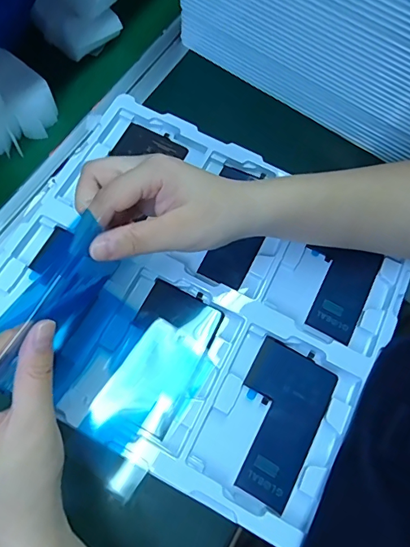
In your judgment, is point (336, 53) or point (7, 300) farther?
point (336, 53)

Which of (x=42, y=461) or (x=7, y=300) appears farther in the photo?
(x=7, y=300)

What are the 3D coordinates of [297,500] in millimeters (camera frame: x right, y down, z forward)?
(66, 163, 324)

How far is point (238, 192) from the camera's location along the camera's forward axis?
30.6cm

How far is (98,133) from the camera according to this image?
1.350 ft

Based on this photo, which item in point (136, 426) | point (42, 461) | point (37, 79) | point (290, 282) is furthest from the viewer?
point (37, 79)

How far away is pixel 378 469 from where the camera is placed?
0.892ft

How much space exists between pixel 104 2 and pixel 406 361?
0.45 metres

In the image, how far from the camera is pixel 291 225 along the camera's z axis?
32.8 centimetres

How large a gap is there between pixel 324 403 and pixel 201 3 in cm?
40.9

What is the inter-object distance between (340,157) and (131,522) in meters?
0.42

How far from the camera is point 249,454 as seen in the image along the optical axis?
33.5cm

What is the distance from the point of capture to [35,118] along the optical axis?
43.7 centimetres

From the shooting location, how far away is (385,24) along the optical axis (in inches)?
13.84

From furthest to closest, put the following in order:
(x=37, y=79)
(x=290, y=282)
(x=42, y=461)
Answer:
(x=37, y=79), (x=290, y=282), (x=42, y=461)

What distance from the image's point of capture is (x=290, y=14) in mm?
395

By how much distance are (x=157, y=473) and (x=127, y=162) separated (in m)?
0.22

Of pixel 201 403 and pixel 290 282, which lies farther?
pixel 290 282

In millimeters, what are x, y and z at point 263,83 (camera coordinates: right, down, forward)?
(66, -216, 484)

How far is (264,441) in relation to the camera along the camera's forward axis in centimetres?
33.8

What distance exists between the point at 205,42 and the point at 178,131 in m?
0.14

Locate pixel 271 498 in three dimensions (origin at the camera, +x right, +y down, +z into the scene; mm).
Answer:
(48, 161, 325)

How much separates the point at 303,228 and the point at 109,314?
0.560 ft
